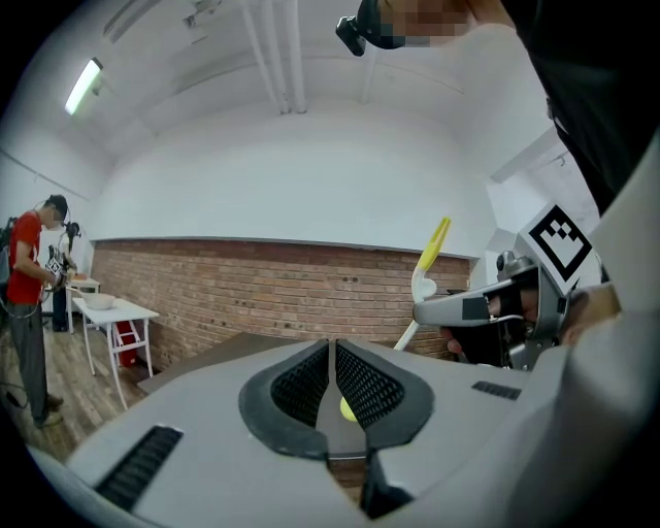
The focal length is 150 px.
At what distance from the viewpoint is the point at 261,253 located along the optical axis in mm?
1077

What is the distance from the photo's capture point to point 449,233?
99.9cm

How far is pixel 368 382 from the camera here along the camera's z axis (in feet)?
0.226

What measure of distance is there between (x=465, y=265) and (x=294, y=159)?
1.680 metres

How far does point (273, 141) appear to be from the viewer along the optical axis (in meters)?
1.067

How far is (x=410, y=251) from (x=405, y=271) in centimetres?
16.9

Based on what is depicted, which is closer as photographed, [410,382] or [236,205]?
[410,382]

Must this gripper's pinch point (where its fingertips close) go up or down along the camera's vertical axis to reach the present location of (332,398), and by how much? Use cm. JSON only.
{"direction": "down", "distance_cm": 40.2}

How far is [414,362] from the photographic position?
0.215ft

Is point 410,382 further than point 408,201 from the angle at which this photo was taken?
No

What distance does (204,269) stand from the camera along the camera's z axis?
1.029 m

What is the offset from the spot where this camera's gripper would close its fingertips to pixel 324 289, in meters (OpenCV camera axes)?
(-0.044, 0.130, 0.947)

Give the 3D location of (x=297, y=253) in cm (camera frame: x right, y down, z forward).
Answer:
(-22.8, -6.8, 108.9)

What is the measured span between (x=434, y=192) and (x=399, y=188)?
0.321 metres

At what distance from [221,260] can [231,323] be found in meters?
0.480

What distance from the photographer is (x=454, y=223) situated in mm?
1011

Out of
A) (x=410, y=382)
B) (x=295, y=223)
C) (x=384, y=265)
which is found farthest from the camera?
(x=384, y=265)

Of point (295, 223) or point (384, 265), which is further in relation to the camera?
point (384, 265)

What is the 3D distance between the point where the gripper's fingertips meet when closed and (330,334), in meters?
0.999

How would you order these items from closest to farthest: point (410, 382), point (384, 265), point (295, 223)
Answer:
point (410, 382)
point (295, 223)
point (384, 265)

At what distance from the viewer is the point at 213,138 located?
1.074m

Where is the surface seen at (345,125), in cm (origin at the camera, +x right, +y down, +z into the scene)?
(14.7, -122.8, 111.1)

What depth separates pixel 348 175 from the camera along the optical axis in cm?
103.0

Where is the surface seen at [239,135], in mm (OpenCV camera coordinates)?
(-832, -1182, 1077)

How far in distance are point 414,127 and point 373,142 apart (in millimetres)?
602

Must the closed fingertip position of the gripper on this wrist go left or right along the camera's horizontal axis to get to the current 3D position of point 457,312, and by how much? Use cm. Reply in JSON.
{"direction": "right", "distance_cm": 10.9}

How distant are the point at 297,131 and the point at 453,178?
4.711ft
